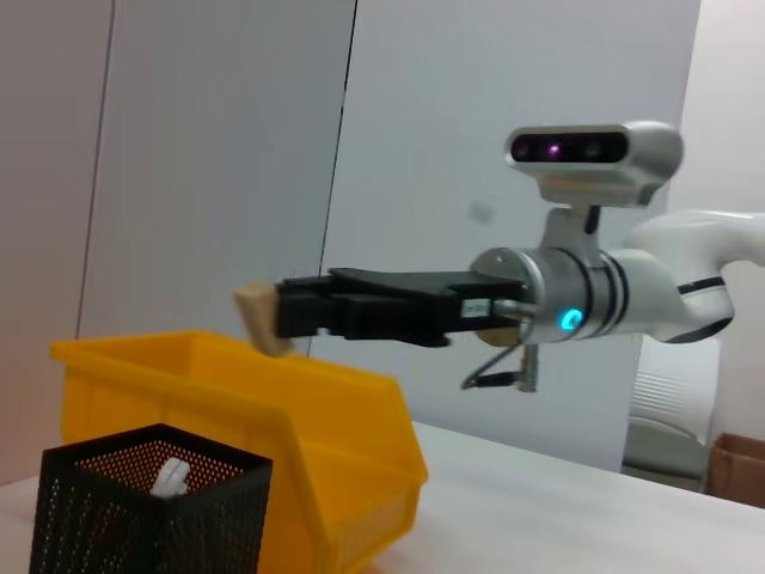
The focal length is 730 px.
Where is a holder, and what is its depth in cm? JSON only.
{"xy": [144, 508], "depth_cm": 28.5}
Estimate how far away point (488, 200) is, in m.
0.887
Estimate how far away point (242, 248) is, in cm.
78.0
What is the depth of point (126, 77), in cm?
59.1
